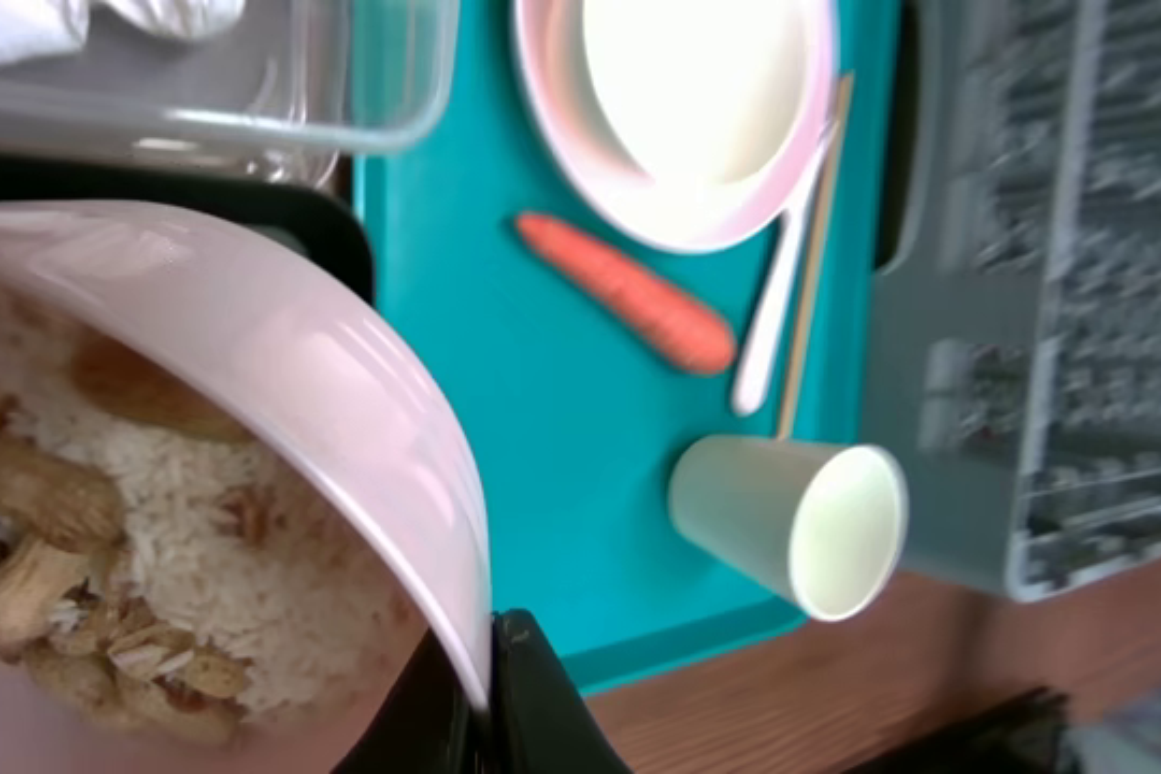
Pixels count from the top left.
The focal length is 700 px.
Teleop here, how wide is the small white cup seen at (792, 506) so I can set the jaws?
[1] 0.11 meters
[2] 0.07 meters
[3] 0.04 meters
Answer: [2] 0.07 meters
